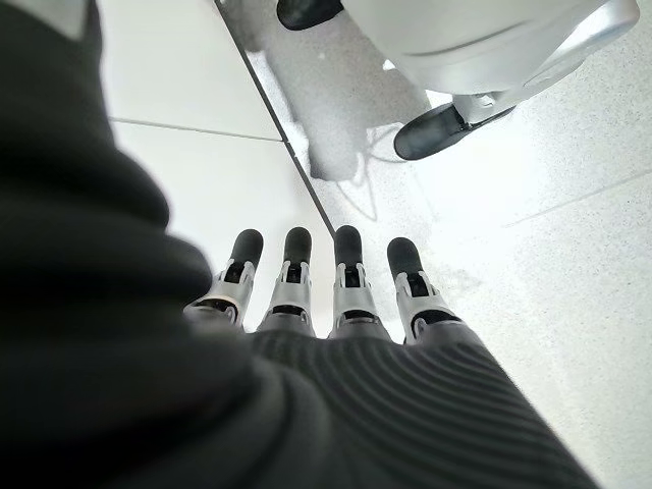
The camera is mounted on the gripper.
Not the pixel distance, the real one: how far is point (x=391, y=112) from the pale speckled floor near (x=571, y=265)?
0.379 m

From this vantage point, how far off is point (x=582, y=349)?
0.546 m

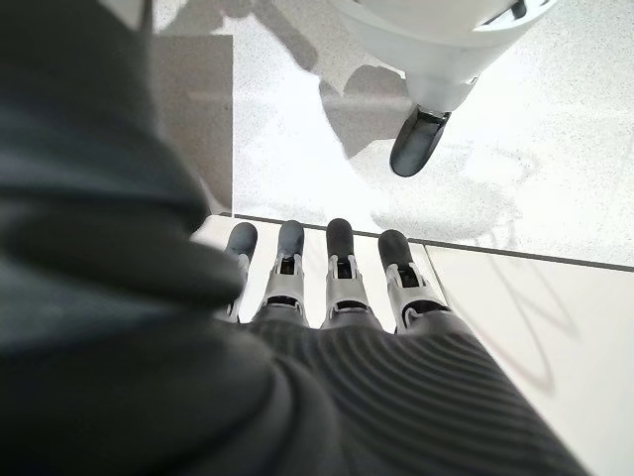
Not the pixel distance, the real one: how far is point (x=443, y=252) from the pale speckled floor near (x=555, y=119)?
0.273 m

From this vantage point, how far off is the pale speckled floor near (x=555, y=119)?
0.499 m

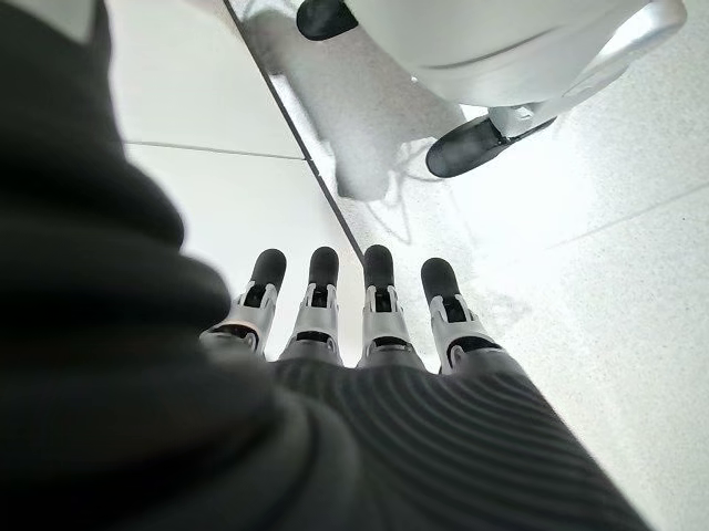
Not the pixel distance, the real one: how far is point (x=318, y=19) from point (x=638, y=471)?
0.868 m

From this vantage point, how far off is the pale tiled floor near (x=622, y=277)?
0.517 m

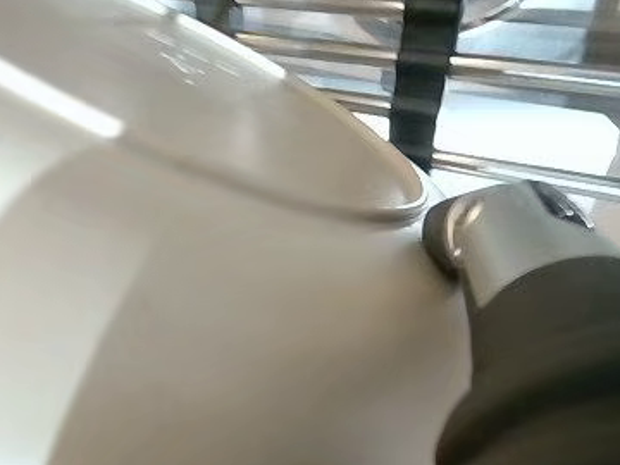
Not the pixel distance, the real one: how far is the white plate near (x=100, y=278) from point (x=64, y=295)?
0.006 m

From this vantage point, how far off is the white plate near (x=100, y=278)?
0.078 m

